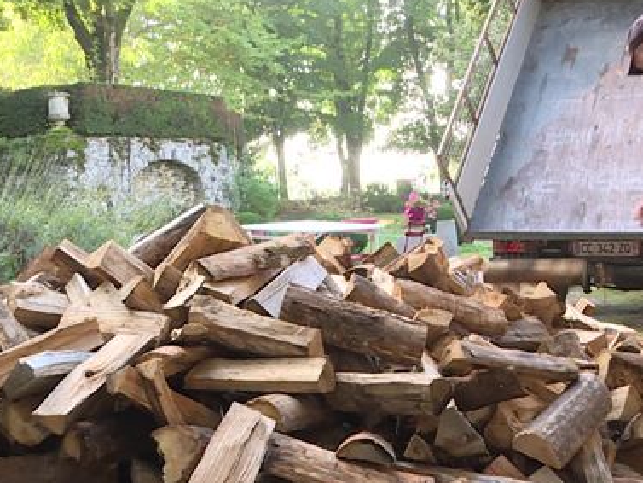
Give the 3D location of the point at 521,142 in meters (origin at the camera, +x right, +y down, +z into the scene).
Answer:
(1.56, -0.77, 7.07)

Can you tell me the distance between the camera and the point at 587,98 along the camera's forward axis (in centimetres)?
708

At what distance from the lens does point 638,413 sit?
345cm

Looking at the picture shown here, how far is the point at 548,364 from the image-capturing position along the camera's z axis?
10.4ft

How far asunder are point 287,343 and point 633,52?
6.61 feet

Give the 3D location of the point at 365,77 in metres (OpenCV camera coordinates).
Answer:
(1.78, -6.53, 36.53)

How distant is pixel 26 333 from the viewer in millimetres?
3280

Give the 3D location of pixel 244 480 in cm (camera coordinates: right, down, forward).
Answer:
(-21, 64, 243)

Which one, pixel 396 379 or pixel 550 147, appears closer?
pixel 396 379

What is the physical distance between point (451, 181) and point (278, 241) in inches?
132

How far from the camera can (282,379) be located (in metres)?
2.73

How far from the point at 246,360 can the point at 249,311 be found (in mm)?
218

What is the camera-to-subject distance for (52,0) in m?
19.0

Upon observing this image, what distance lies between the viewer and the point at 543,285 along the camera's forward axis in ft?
13.8

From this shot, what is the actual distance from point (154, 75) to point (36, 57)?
20.3ft

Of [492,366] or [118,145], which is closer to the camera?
[492,366]

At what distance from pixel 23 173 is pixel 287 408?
1477 centimetres

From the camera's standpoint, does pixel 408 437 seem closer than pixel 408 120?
Yes

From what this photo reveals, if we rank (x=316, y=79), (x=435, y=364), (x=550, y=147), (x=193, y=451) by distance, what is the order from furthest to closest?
1. (x=316, y=79)
2. (x=550, y=147)
3. (x=435, y=364)
4. (x=193, y=451)

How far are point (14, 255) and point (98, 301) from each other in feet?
24.4

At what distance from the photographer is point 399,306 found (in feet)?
10.7

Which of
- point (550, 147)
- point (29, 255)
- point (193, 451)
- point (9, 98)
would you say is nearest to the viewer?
point (193, 451)

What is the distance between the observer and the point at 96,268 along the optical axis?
359 centimetres
